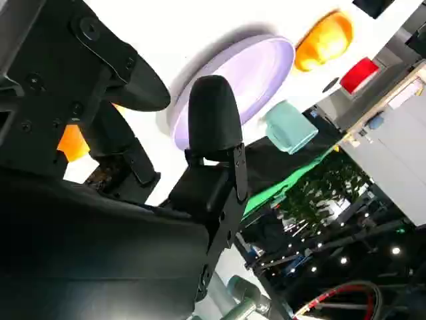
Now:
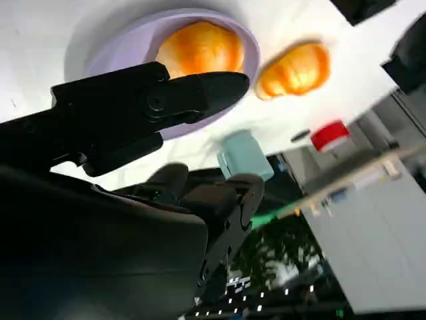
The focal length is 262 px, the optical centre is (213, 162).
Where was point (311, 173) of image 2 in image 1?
[342, 108]
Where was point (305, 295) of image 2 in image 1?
[362, 222]
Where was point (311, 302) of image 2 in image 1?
[369, 227]
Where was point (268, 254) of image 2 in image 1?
[316, 195]
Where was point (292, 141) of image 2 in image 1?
[324, 92]
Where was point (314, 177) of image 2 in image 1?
[346, 111]
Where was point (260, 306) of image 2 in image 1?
[320, 243]
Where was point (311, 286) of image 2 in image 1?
[366, 212]
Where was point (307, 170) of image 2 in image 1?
[338, 107]
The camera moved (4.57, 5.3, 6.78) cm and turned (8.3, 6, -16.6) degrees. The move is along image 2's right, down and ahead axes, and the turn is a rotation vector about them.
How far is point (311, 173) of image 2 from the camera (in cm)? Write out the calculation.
In image 1: (342, 108)
Lens distortion: small
Without the rotation = (342, 108) rotated by (-8.3, -6, 16.6) degrees = (313, 181)
Disparity in y = 181 - 173 = 8 px, too small to triangulate
Estimated depth ≈ 200.7 cm
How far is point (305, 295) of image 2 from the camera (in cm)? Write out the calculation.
In image 1: (362, 222)
Lens distortion: small
Without the rotation = (362, 222) rotated by (-8.3, -6, 16.6) degrees = (307, 296)
Disparity in x = 307 - 305 = 2 px, too small to triangulate
Estimated depth ≈ 380.3 cm
